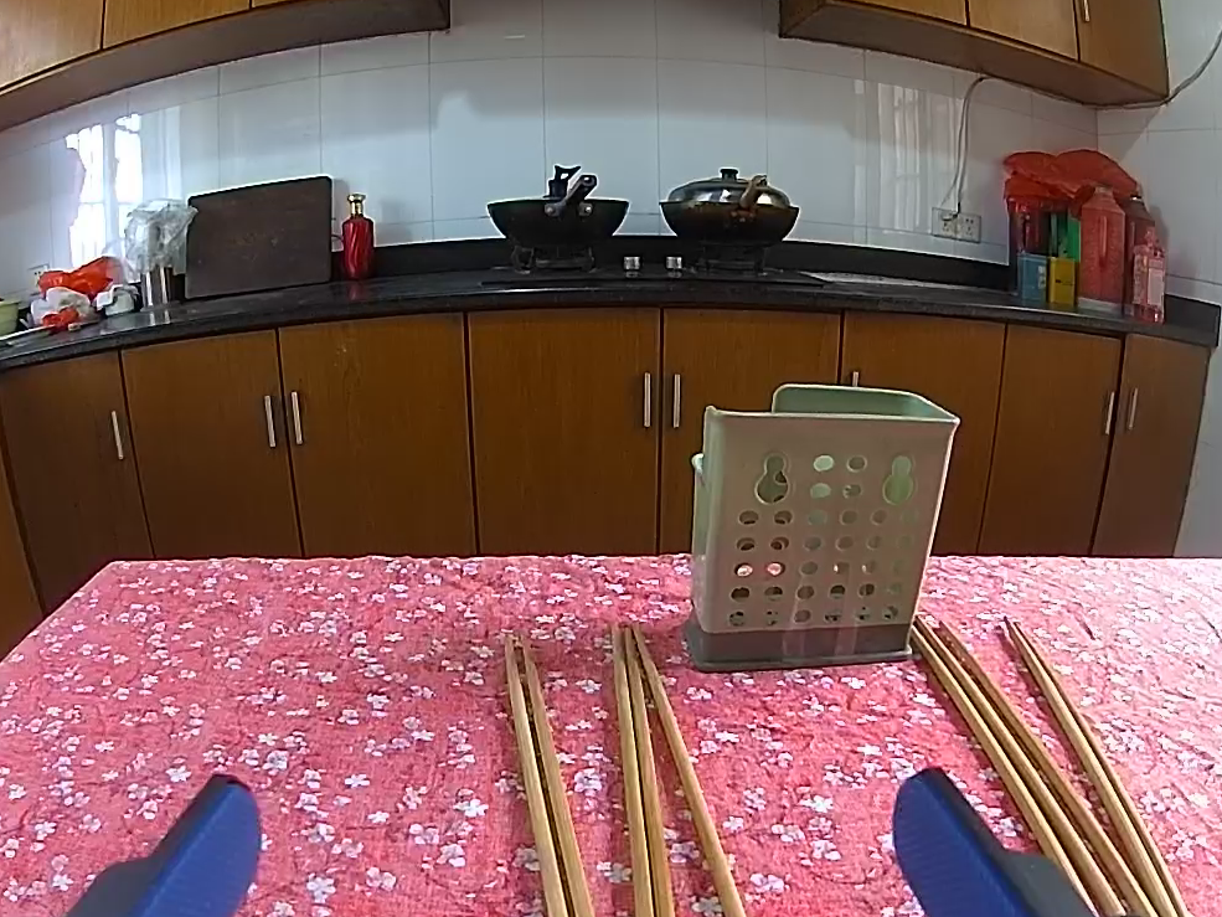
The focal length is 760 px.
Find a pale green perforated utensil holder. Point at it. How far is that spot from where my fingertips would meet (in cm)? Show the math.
Where the fingertips would meet: pixel (579, 770), depth ≈ 13.1 cm
Pale green perforated utensil holder: pixel (821, 531), depth ≈ 38.0 cm
Forward = object depth - fingertip depth = 38.0 - 13.1 = 24.9 cm
Right of the fingertips ≈ 12.4 cm
Down from the fingertips ≈ -5.5 cm
Straight-line distance = sqrt(forward^2 + right^2 + down^2) = sqrt(24.9^2 + 12.4^2 + (-5.5)^2) = 28.4 cm
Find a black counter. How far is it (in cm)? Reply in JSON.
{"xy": [586, 295], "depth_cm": 140.9}
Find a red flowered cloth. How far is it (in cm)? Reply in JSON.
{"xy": [288, 755], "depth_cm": 34.1}
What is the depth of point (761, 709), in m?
0.379
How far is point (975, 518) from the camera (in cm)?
164.8
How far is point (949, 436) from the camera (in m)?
0.358
